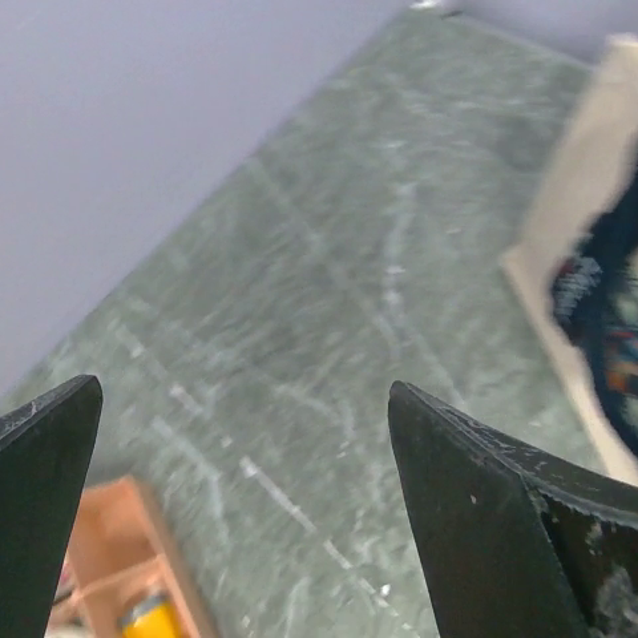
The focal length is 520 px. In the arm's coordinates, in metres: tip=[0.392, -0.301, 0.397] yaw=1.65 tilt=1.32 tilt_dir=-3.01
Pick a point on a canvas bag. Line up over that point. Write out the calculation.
Canvas bag: at (626, 103)
Going straight down, the gripper lands at: (352, 512)
Gap right in the picture ≈ 0.199 m
Gap up in the picture ≈ 0.207 m
Picture right, in the arm's axes = (cos(yaw), sin(yaw)) = (cos(1.65), sin(1.65)) = (-0.079, 0.997)
Picture up, in the arm's axes = (-sin(yaw), cos(yaw)) = (-0.997, -0.079)
Move = gap right × picture right + gap up × picture up = 0.199 × (-0.079, 0.997) + 0.207 × (-0.997, -0.079) = (-0.222, 0.182) m
Target = tip + move = (0.392, -0.301) + (-0.222, 0.182) = (0.170, -0.119) m
Length of the move = √((-0.222)² + 0.182²) = 0.287 m
Lined up already (within 0.02 m)? 0.287 ≥ 0.02, so no
